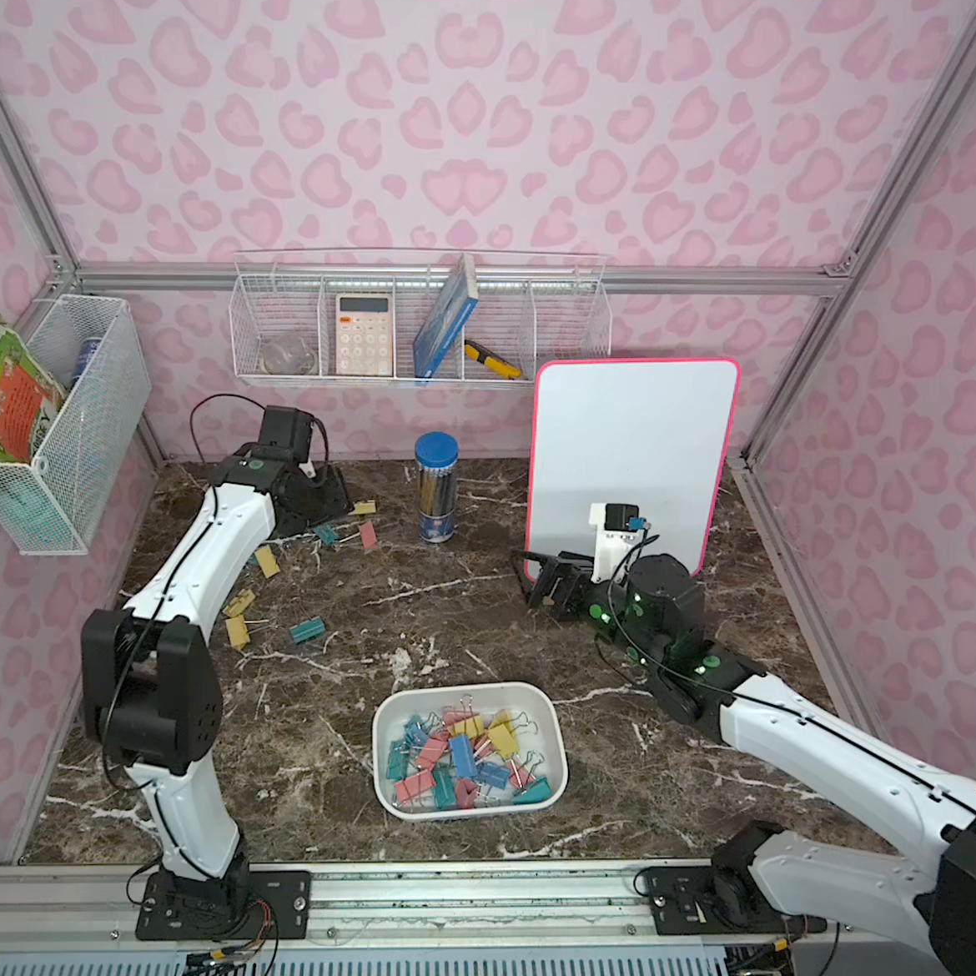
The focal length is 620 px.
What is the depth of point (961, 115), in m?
0.781
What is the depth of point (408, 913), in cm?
74.9
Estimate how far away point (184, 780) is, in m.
0.521
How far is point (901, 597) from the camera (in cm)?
90.8
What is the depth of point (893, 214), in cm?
87.6
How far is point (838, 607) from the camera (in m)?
1.041
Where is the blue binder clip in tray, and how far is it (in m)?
(466, 767), 0.801 m
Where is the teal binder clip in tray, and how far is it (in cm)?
(398, 763), 83.2 cm
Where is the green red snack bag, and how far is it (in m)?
(2, 386), 0.738 m
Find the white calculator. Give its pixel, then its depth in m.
(364, 319), 0.958 m
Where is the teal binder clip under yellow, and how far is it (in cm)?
(312, 630), 97.3 cm
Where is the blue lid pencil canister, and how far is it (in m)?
(437, 453), 0.966 m
